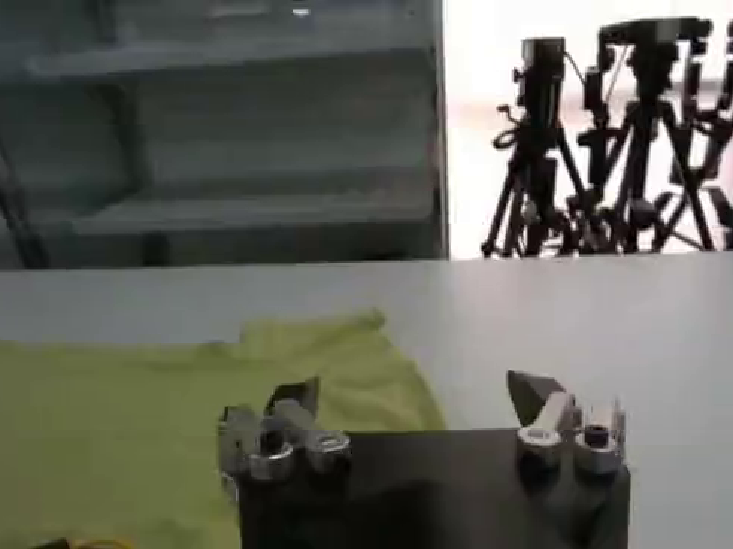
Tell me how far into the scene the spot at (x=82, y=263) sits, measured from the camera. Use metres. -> 1.33 m
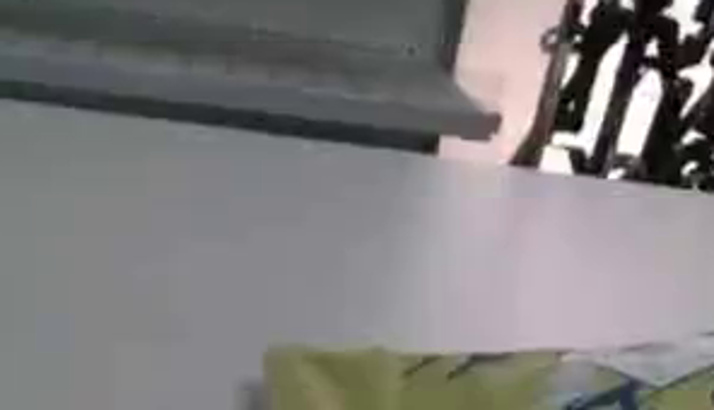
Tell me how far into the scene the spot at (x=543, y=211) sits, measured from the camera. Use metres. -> 0.52 m
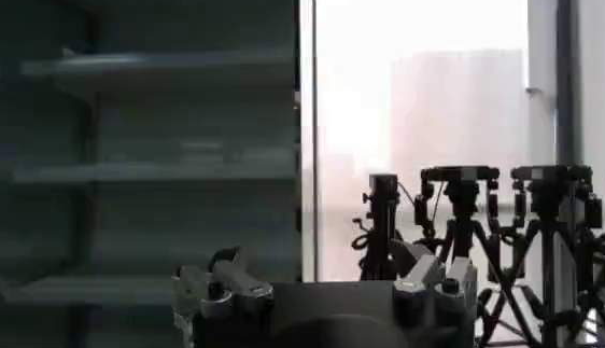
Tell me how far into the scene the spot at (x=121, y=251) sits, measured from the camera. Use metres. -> 1.44 m
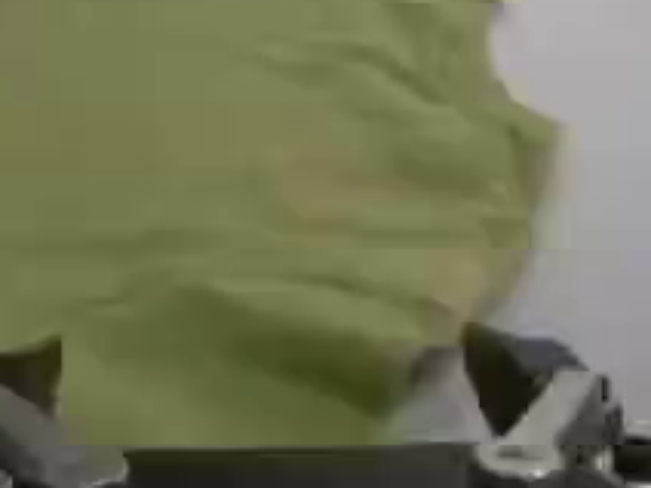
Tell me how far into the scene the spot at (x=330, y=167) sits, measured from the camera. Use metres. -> 0.32 m
